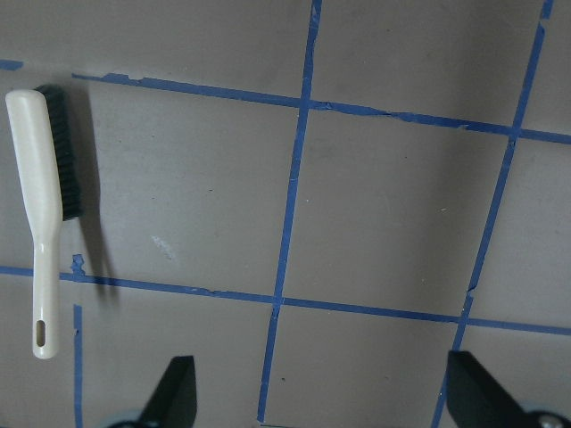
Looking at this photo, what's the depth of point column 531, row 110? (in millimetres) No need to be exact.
456
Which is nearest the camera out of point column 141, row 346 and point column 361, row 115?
point column 361, row 115
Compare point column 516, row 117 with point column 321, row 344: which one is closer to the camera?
point column 516, row 117
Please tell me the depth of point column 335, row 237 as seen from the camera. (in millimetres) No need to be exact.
495
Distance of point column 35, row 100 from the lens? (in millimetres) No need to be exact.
404
